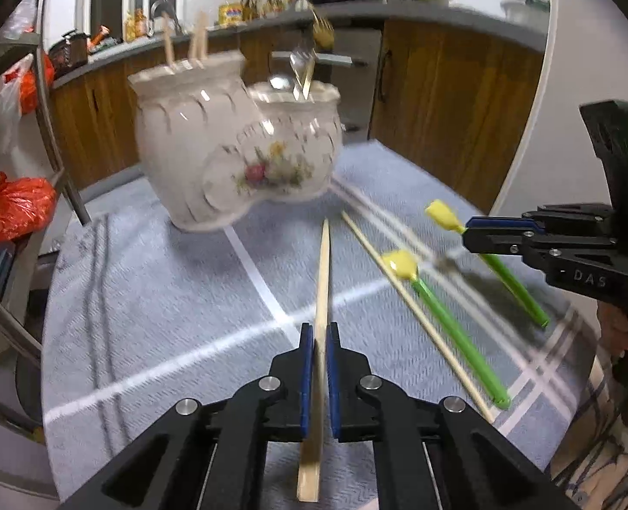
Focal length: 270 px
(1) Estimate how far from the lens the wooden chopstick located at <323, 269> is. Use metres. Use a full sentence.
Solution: The z-distance from the camera to the wooden chopstick located at <323, 269> is 0.172m.
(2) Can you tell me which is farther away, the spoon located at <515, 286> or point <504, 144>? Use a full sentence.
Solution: Comparing the spoon located at <515, 286> with point <504, 144>, the object at greater depth is point <504, 144>.
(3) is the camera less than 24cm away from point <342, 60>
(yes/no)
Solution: No
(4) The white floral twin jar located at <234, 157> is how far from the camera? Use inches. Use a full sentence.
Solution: The depth of the white floral twin jar located at <234, 157> is 6.6in.
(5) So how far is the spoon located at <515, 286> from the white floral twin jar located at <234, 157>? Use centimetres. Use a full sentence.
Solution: The straight-line distance between the spoon located at <515, 286> and the white floral twin jar located at <234, 157> is 22.3cm.
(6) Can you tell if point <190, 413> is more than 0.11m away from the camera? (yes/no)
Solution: No
